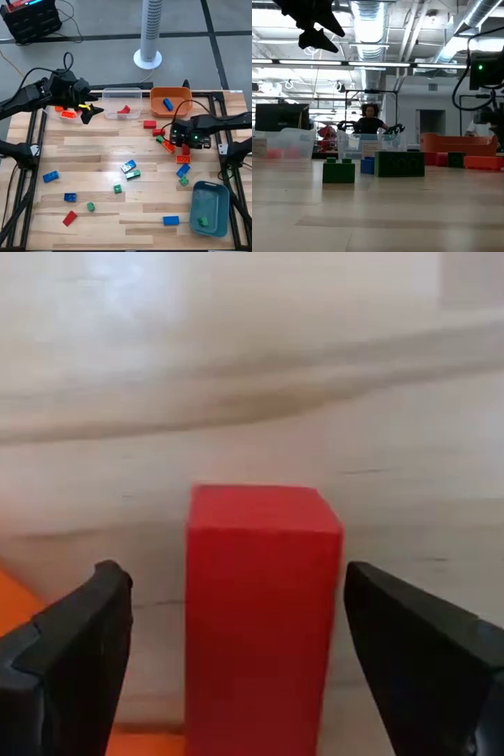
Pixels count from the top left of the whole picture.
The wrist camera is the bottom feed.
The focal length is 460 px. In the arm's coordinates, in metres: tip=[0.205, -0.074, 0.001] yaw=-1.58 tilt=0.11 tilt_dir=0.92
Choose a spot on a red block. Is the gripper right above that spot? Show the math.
Red block: pixel (262, 602)
Going straight down, the gripper lands at: (239, 585)
Offset right in the image: about 0.005 m
Offset up in the image: about 0.006 m, ignoring height (the point only appears below the landing spot because of the viewpoint)
Image right, in the arm's axes = (cos(yaw), sin(yaw)) = (cos(-1.58), sin(-1.58)) = (-0.009, -1.000)
Image up, in the arm's axes = (-sin(yaw), cos(yaw)) = (1.000, -0.009)
Move = offset right * image right + offset up * image up = 0.005 * (-0.009, -1.000) + 0.006 * (1.000, -0.009) = (0.006, -0.005) m
Goal = tip + move = (0.205, -0.074) + (0.006, -0.005) = (0.211, -0.079) m
Length of the move = sqrt(0.006^2 + (-0.005)^2) = 0.008 m
Lined up (within 0.02 m)? 0.008 < 0.02, so yes
